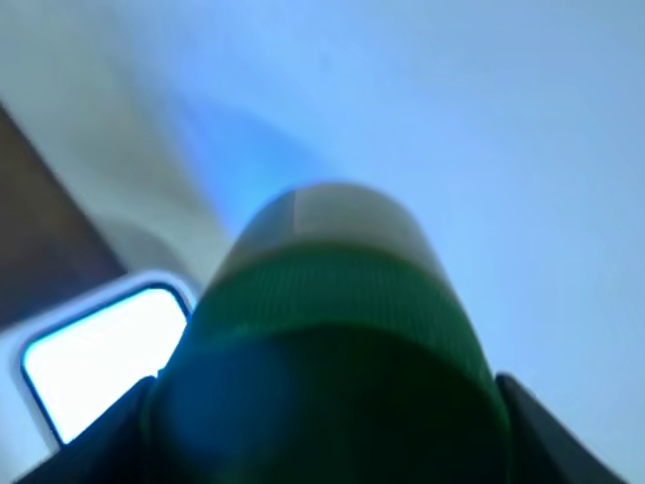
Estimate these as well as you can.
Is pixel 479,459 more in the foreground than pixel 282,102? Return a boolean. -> true
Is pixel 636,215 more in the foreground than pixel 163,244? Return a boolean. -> true
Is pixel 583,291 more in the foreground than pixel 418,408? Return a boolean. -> false
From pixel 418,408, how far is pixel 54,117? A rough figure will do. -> The vector from pixel 418,408 to pixel 54,117 has a length of 33 cm.
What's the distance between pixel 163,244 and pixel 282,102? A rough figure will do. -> The Euclidean distance from pixel 163,244 to pixel 282,102 measures 15 cm.
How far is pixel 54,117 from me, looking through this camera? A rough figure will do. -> The distance between the lens and pixel 54,117 is 30 cm.
